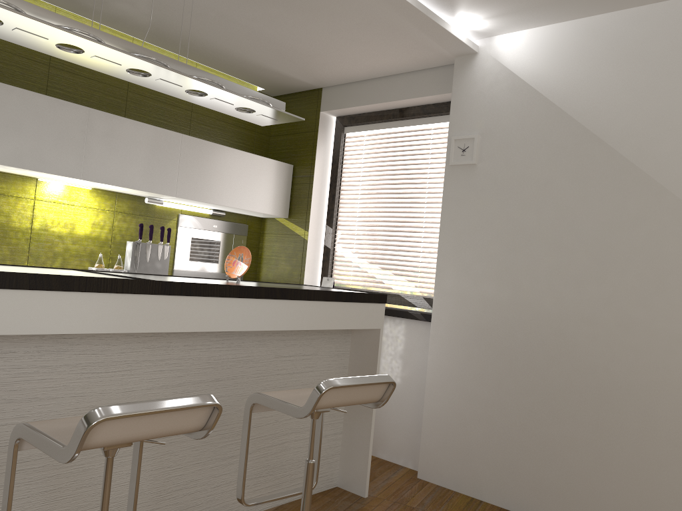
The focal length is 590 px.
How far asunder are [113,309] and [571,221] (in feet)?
7.75

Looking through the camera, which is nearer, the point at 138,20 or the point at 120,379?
the point at 120,379

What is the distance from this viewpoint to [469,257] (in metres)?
3.58

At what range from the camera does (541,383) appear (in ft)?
10.6

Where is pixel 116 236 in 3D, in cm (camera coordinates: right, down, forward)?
(-153, -13, 401)

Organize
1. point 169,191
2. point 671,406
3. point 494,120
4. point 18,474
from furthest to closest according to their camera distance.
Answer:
point 169,191
point 494,120
point 671,406
point 18,474

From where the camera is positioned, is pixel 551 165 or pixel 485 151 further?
pixel 485 151

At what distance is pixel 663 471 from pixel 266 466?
192cm

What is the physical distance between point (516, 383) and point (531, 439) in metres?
0.31

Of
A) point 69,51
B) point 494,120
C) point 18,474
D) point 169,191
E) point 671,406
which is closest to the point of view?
point 18,474

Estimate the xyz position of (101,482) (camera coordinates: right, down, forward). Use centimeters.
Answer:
(-94, 89, 231)

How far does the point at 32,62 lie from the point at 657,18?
3507mm

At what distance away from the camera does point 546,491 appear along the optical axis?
3.16 meters

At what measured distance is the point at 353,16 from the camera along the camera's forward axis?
3.31 metres

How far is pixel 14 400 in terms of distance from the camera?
2050 millimetres

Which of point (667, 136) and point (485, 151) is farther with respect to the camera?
point (485, 151)

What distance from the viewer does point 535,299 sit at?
10.8 feet

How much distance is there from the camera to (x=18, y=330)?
185 centimetres

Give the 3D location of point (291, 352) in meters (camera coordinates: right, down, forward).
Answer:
(-0.26, 0.51, 3.06)

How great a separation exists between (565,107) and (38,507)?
3122mm

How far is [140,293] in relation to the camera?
2.16 m

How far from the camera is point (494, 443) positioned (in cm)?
338

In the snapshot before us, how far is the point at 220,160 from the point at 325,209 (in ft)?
3.16
